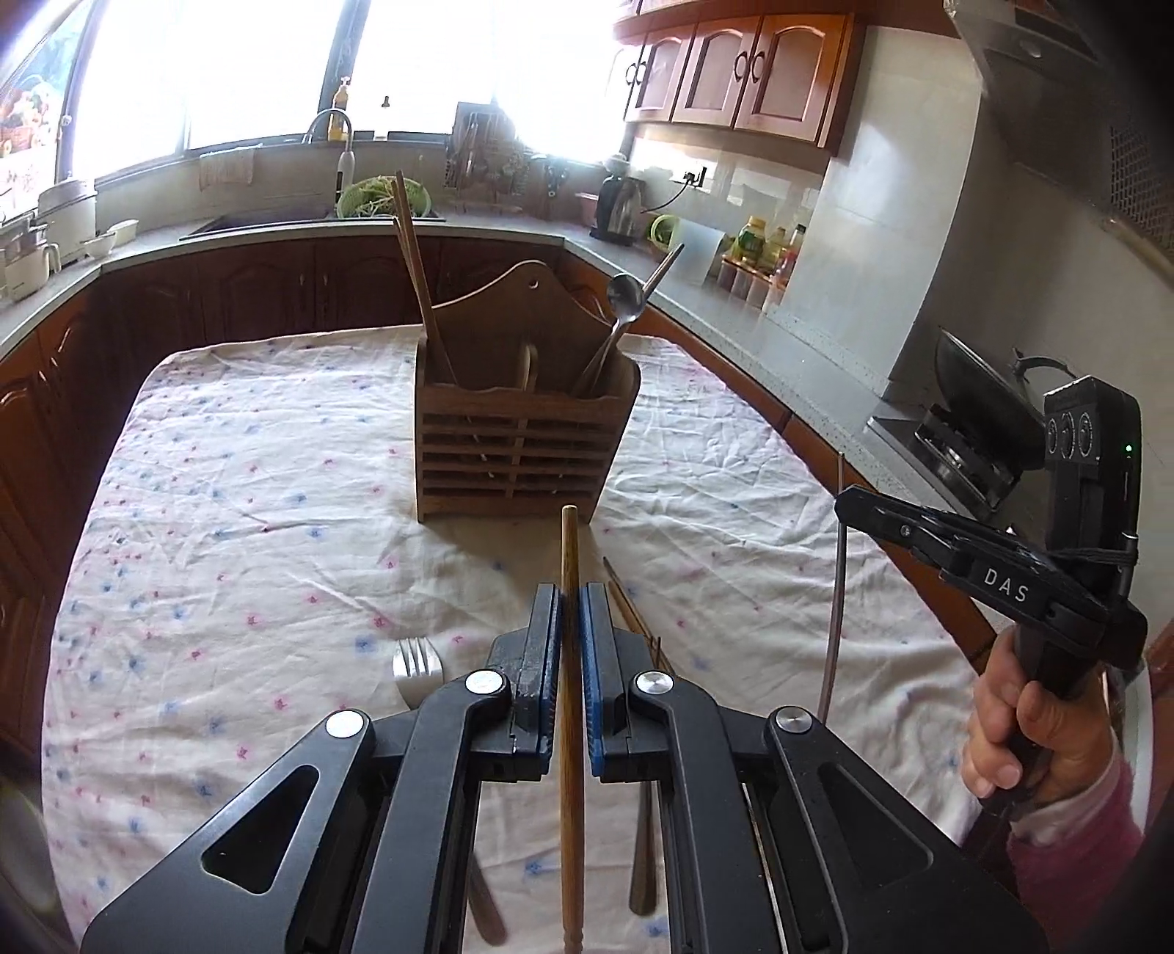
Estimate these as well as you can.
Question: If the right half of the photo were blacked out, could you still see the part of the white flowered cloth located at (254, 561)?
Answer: yes

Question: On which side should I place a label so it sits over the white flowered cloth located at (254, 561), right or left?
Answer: left

